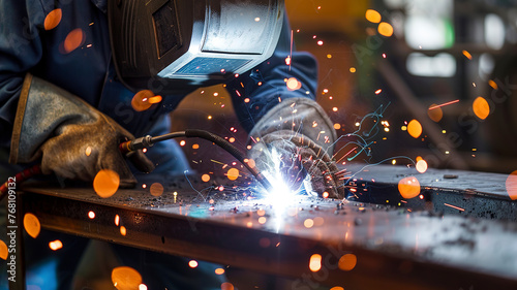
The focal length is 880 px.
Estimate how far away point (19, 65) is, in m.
1.433
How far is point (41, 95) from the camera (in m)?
1.402
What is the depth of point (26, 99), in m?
1.389
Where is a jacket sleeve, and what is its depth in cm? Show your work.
Location: (273, 82)
Endpoints: (236, 113), (307, 53)
Apparent span = sqrt((307 - 236)**2 + (113 - 53)**2) = 93 px
Real span ~ 17.1 cm
Depth = focal length * real span / apparent span = 880 * 17.1 / 93 = 161.8 cm
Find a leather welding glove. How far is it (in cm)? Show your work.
Location: (69, 135)
Endpoints: (18, 108), (148, 171)
Apparent span = sqrt((148 - 18)**2 + (171 - 108)**2) = 144 px
Real span ~ 22.9 cm
Depth = focal length * real span / apparent span = 880 * 22.9 / 144 = 139.9 cm
